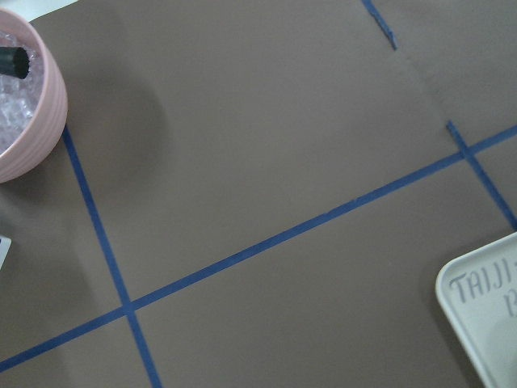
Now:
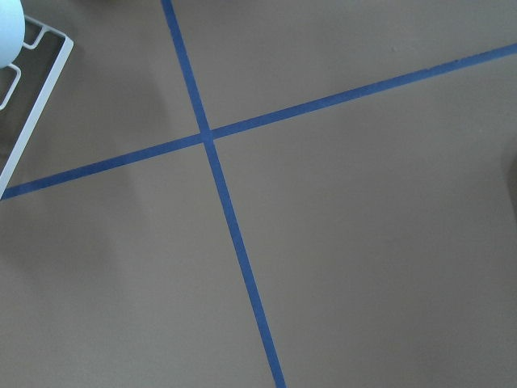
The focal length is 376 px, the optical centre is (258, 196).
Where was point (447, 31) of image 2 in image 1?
[339, 175]
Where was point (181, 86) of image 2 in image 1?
[103, 264]
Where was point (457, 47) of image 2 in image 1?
[351, 187]
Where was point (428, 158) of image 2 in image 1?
[342, 300]
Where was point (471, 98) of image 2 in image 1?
[374, 233]
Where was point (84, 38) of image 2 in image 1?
[19, 235]
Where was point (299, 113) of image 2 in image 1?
[211, 274]
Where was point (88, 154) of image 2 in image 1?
[24, 341]
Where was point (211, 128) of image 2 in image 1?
[132, 299]
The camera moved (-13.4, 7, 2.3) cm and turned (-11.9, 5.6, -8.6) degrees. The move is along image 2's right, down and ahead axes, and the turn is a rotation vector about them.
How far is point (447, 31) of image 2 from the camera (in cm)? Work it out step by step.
Match in image 1: (339, 175)
Lens distortion: small
Without the rotation = (339, 175) rotated by (11.9, -5.6, 8.6) degrees = (311, 106)
Disparity in x = 311 - 447 = -136 px
Pixels from centre = 311 - 258 = 53 px
Depth = (focal length * move right - pixels from centre * move ahead) / disparity = (376 * (-13.4) - 53 * 2.3) / (-136) = (-5038.4 - 121.9) / (-136) = -5160.3 / (-136) = 37.9 cm
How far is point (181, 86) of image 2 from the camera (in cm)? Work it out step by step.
Match in image 1: (103, 264)
Lens distortion: small
Without the rotation = (103, 264) rotated by (11.9, -5.6, 8.6) degrees = (57, 159)
Disparity in x = 57 - 181 = -124 px
Pixels from centre = 57 - 258 = -201 px
Depth = (focal length * move right - pixels from centre * move ahead) / disparity = (376 * (-13.4) - (-201) * 2.3) / (-124) = (-5038.4 - (-462.3)) / (-124) = -4576.1 / (-124) = 36.9 cm
